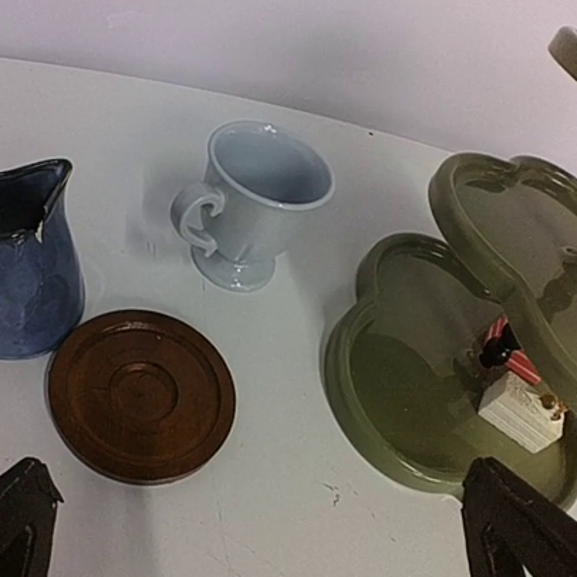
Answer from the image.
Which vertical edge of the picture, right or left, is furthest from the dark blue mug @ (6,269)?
Right.
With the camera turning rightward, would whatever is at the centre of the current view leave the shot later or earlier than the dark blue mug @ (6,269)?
Later.
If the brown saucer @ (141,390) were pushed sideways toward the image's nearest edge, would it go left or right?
Left.
